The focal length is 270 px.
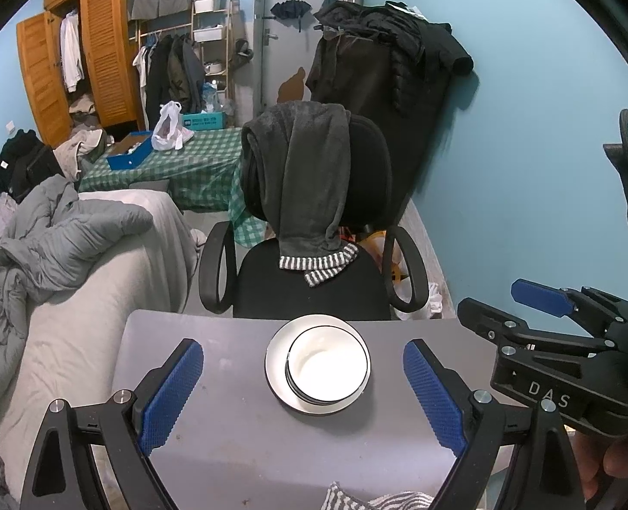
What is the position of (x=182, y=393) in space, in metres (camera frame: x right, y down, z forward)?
(-0.053, 0.056, 0.087)

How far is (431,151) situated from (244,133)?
0.784m

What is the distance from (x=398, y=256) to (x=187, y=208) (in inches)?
50.22

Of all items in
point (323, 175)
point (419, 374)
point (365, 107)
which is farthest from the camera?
point (365, 107)

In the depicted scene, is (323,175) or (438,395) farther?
(323,175)

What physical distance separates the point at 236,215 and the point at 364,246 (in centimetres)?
79.9

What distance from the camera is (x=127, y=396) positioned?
0.216 ft

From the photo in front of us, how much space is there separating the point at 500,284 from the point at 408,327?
383 mm

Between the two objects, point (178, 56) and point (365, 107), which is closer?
point (365, 107)

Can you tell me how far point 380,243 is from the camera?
1087mm

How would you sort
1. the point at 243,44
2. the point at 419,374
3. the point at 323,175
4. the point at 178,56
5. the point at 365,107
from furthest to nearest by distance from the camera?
the point at 243,44, the point at 178,56, the point at 365,107, the point at 323,175, the point at 419,374

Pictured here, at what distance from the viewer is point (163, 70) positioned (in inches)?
52.88

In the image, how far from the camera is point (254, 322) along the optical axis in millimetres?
474

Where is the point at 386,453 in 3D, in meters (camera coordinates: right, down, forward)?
(0.129, 0.334, 0.345)

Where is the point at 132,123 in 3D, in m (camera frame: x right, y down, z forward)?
(-1.475, -1.113, 1.617)

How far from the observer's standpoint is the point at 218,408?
36.6 centimetres

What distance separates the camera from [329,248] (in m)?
0.847

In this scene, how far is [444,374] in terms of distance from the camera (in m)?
0.084

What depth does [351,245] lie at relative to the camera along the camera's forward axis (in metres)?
0.859

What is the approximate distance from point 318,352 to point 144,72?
2.151 m

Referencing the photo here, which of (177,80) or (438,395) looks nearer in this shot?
(438,395)

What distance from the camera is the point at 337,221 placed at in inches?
32.82

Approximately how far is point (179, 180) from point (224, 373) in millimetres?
1306
